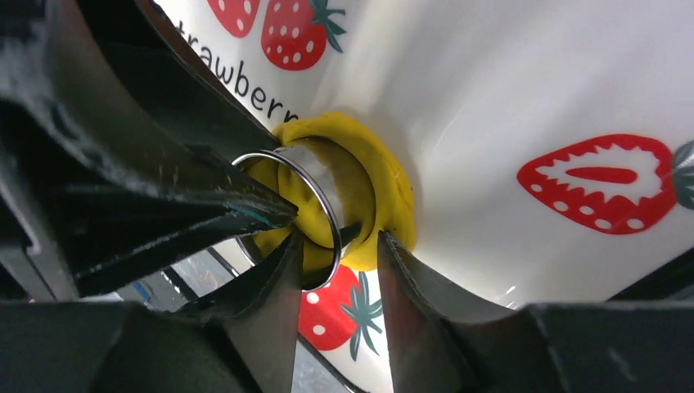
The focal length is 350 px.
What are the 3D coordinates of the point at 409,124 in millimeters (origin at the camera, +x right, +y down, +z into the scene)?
(24, -28, 133)

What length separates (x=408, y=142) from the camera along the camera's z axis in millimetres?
136

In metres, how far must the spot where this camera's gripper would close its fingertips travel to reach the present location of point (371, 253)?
0.02

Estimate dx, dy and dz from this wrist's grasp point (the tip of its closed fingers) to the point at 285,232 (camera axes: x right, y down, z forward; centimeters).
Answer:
(-2.6, -0.1, 1.3)

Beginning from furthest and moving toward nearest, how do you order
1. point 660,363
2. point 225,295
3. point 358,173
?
point 358,173 → point 225,295 → point 660,363

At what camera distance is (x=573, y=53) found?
0.325 feet

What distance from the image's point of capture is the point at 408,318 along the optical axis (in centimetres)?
7.9

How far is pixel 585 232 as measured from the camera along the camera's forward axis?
0.11 m

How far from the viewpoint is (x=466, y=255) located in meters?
0.14

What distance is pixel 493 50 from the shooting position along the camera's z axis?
0.11m

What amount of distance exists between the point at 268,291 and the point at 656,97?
112mm

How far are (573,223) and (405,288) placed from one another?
0.224 ft

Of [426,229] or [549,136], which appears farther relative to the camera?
[426,229]

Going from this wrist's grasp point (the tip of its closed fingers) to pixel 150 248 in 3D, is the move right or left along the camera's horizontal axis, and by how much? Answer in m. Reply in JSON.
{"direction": "left", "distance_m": 0.062}

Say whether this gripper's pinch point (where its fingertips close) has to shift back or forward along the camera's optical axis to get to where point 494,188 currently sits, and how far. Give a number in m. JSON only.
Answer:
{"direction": "back", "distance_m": 0.024}

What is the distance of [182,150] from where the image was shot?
92mm

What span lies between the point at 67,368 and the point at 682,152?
13.4 centimetres

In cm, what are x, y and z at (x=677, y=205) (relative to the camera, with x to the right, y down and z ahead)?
(9.4, 0.2, 9.9)

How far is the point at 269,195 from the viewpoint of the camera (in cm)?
13.4

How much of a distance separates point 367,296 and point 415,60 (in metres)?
0.12

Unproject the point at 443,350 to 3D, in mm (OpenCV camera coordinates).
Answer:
(14, 22, 52)

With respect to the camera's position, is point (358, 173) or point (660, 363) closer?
point (660, 363)

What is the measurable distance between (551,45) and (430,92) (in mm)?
38

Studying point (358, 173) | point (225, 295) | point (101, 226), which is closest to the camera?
point (225, 295)

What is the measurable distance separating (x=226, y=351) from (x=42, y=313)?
0.03 metres

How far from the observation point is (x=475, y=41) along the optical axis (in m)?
0.11

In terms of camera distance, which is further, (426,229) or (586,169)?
(426,229)
